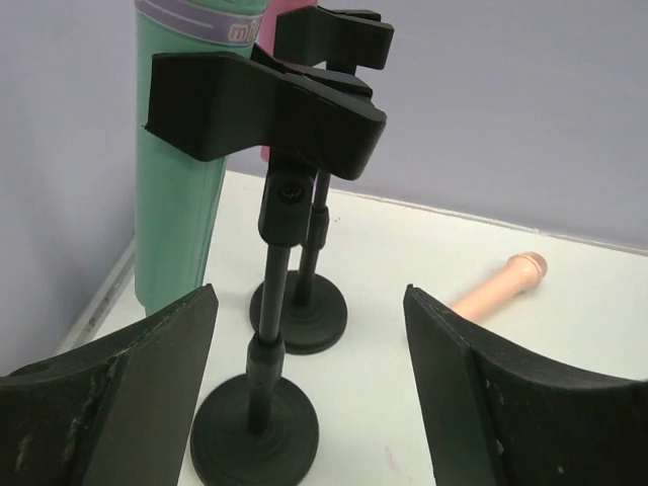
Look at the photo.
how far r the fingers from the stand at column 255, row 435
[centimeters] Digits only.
23.4
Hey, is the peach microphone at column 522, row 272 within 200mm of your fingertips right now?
No.
